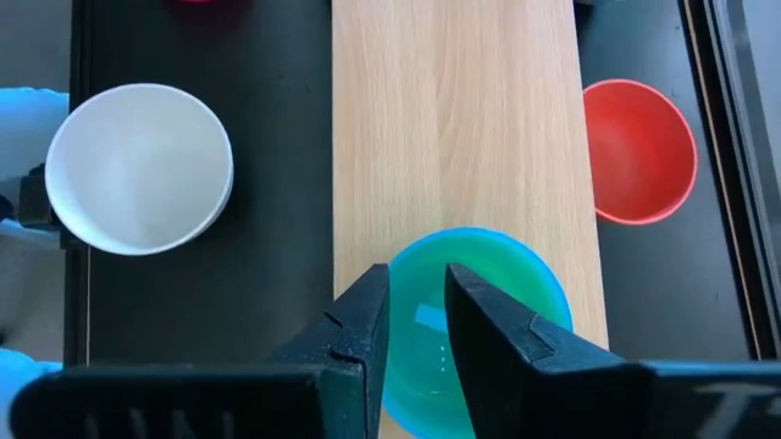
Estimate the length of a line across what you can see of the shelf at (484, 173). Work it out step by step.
True size ≈ 19.1 cm
Endpoints: (333, 174), (588, 173)
Size in the image = sqrt((588 - 333)^2 + (174 - 173)^2) = 255 px
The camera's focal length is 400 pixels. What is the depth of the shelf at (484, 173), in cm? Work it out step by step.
Depth = focal length * true size / size in the image = 400 * 19.1 / 255 = 30.0 cm
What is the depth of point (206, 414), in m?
0.036
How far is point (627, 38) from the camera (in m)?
0.499
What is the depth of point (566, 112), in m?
0.308
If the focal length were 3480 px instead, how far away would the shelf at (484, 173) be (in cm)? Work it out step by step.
Depth = focal length * true size / size in the image = 3480 * 19.1 / 255 = 260.7 cm
